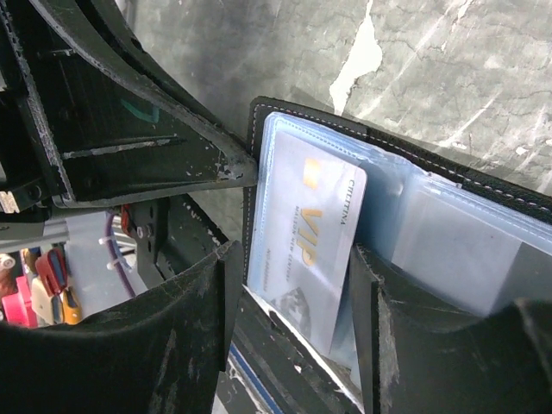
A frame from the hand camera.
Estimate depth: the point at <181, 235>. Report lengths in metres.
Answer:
0.294 m.
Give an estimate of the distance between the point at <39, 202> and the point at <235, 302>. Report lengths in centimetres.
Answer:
9.6 cm.
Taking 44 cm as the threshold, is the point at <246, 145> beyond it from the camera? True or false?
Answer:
False.
